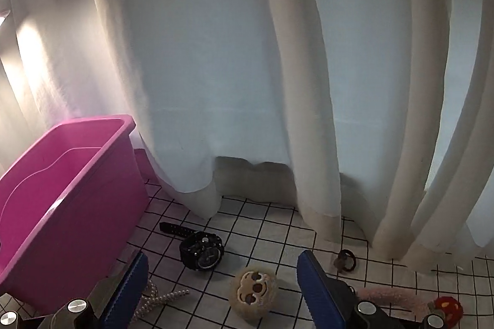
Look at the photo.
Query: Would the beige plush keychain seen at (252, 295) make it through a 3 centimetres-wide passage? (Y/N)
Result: N
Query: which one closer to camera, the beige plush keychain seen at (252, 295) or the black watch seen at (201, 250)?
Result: the beige plush keychain
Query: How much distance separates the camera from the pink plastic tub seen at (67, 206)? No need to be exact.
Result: 29 centimetres
